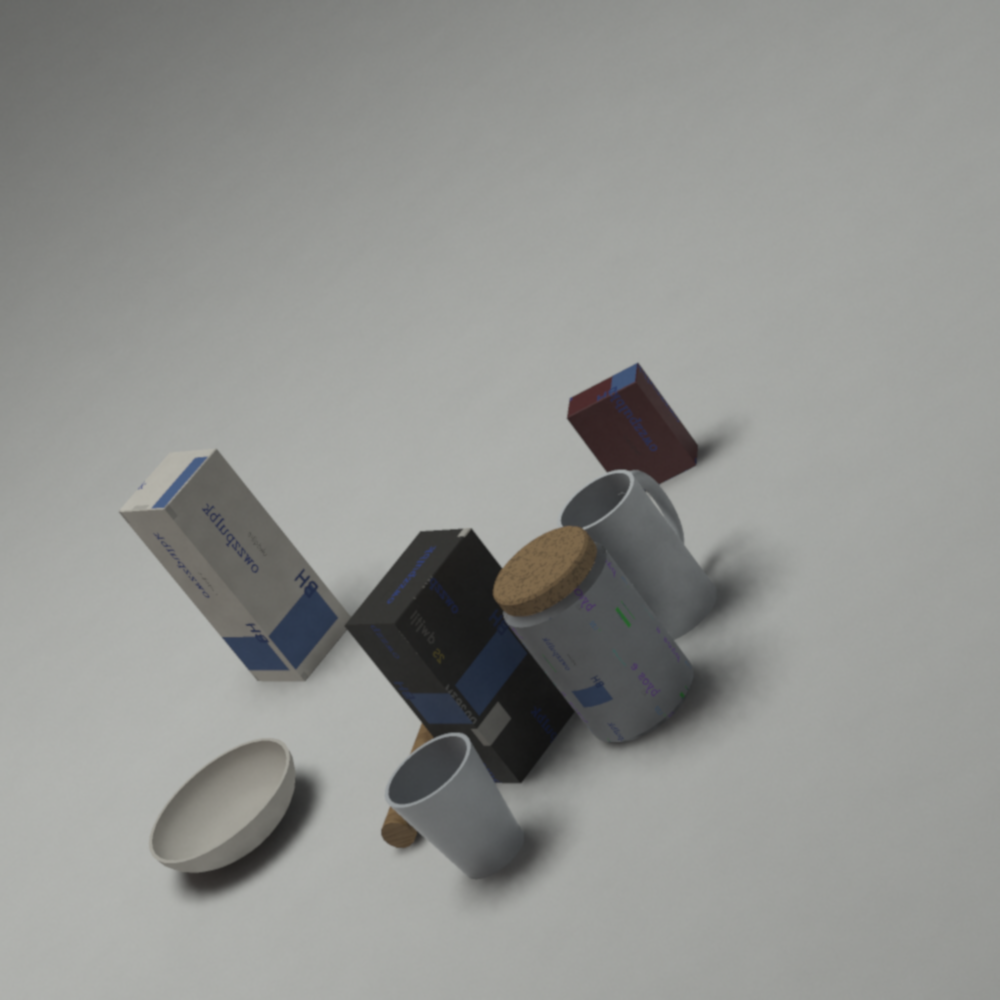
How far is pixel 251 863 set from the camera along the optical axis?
8.936 feet

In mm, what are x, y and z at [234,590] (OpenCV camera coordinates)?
(-210, 72, 2869)

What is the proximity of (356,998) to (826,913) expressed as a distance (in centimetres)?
40.0

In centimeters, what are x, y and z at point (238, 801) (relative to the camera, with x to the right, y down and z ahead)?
(-20.2, 23.3, 280.1)

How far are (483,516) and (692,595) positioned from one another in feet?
1.270

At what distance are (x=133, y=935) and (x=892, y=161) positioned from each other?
90.1 centimetres

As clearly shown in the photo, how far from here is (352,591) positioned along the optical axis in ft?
9.801

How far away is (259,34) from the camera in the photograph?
4339 millimetres

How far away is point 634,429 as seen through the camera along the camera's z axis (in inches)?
109.62

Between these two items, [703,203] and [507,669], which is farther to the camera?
[703,203]

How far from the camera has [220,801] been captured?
9.207 feet

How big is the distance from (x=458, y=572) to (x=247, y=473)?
794 millimetres

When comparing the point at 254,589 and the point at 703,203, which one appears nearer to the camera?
the point at 254,589

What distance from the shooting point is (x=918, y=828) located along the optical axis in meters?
2.244

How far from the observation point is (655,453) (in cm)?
279.4

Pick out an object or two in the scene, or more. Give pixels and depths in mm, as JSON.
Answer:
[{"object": "cup", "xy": [456, 805], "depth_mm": 2468}]

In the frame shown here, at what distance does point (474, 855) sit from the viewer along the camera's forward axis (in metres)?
2.492

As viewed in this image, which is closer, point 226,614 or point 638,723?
point 638,723
